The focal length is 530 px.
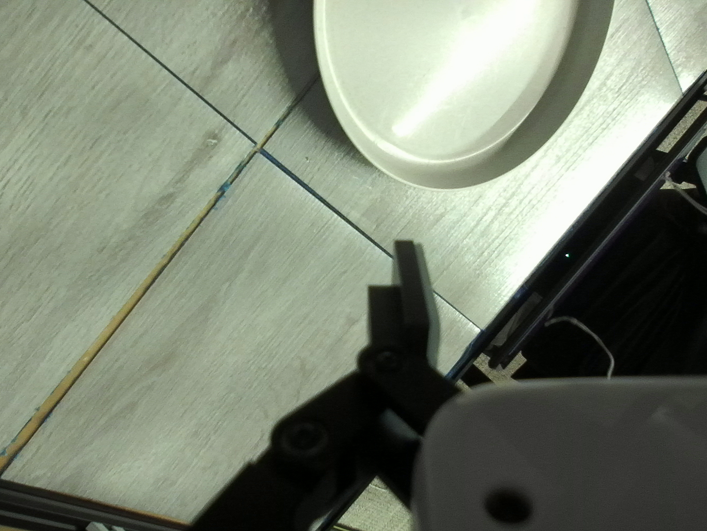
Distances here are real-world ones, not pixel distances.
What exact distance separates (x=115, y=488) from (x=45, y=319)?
0.539 feet

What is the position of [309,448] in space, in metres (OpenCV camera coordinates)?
(-0.008, 0.032, 0.093)

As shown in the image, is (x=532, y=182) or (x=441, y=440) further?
(x=532, y=182)

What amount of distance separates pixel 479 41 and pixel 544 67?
7.2 centimetres

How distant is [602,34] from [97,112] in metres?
0.375

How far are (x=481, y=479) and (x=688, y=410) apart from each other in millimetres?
33

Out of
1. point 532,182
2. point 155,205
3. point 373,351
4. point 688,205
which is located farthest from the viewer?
point 688,205

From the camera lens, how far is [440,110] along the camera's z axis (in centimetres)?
40.5

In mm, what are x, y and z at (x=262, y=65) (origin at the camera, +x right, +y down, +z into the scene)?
(-57, -127, 337)

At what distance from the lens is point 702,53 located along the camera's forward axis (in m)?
0.511

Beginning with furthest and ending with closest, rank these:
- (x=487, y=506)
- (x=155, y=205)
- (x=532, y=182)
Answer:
(x=532, y=182), (x=155, y=205), (x=487, y=506)

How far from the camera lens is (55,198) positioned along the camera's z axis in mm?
317

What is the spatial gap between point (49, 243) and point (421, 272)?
0.284 metres

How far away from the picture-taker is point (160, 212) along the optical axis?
34.8cm

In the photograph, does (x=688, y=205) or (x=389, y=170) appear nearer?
(x=389, y=170)

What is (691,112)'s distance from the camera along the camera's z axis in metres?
0.538

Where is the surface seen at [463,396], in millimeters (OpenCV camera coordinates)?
(17, 20, 81)

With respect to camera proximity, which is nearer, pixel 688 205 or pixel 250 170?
pixel 250 170

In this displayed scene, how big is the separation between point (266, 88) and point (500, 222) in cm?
25.2

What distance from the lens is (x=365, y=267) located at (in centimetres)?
44.2

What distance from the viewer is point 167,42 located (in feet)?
1.011

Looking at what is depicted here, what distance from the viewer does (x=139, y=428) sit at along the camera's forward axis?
16.18 inches

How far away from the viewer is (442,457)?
73mm
